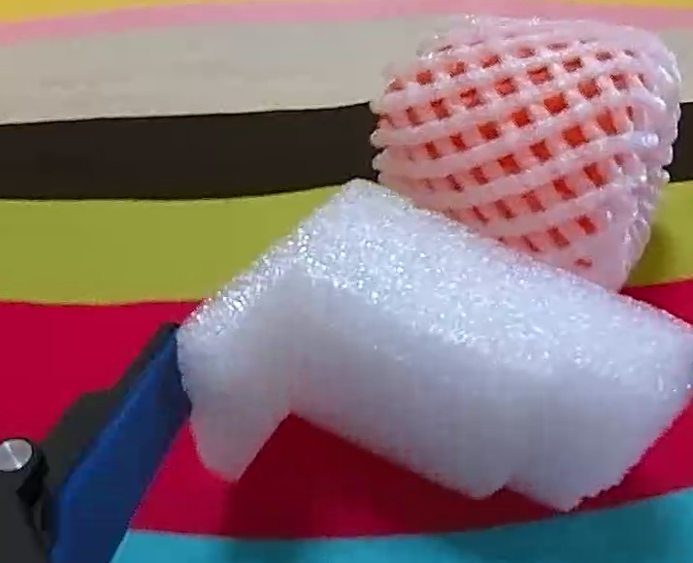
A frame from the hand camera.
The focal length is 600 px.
Distance of point (27, 471) from camera < 0.042 m?
Answer: No
Which of the L-shaped foam block seen at (432, 347) and point (248, 160) is the camera farther from?
Answer: point (248, 160)
How far back from point (569, 452) is point (666, 262) along the optical axis? In metres, please. Leave out the unit.
Answer: 0.063
How far from point (670, 395) is the L-shaped foam block seen at (432, 347)? In metres, please. Leave out the unit.
Answer: 0.049
In the actual world, point (248, 160) is how far from point (666, 262)? In metres, please. Leave out the unit.
Answer: 0.146
Find the distance between point (661, 378) and the camera. In metres, please. Leave out the unit.
Answer: 0.105
What's the range from the camera to point (670, 395)? In metres, please. Leave out the unit.
Answer: 0.105
